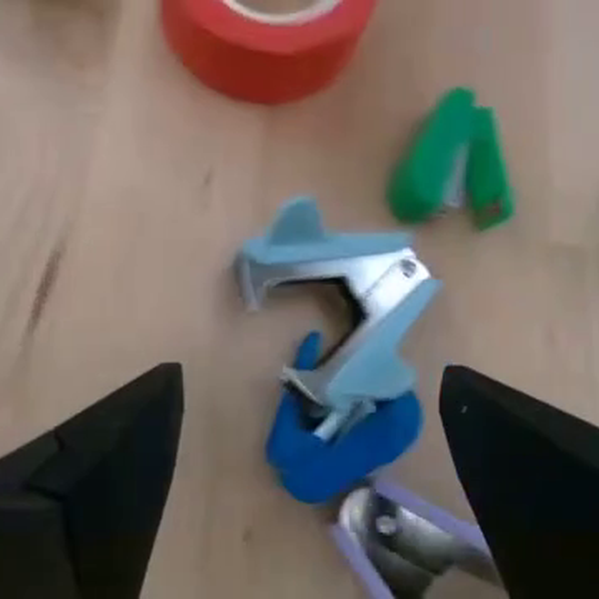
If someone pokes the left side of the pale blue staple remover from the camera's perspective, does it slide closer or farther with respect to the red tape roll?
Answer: farther
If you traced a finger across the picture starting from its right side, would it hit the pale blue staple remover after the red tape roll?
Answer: no
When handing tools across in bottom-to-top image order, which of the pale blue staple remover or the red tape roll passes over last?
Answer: the red tape roll
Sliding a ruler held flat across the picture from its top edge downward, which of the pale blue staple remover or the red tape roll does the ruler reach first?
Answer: the red tape roll
